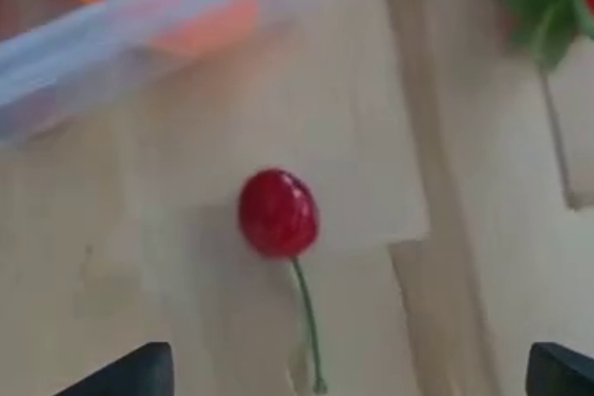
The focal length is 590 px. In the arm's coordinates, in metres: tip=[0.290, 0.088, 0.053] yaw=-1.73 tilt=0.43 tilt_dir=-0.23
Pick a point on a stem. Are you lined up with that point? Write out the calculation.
Stem: pixel (310, 317)
Spot straight below the gripper: (342, 346)
Gap right in the image ≈ -0.009 m
Gap up in the image ≈ 0.009 m
Image right, in the arm's axes = (cos(yaw), sin(yaw)) = (cos(-1.73), sin(-1.73)) = (-0.159, -0.987)
Image up, in the arm's axes = (-sin(yaw), cos(yaw)) = (0.987, -0.159)
Move = gap right · image right + gap up · image up = -0.009 · (-0.159, -0.987) + 0.009 · (0.987, -0.159) = (0.010, 0.007) m
Goal = tip + move = (0.290, 0.088) + (0.010, 0.007) = (0.300, 0.095) m
Length of the move = √(0.010² + 0.007²) = 0.012 m
Lined up (within 0.02 m)? 0.012 < 0.02, so yes
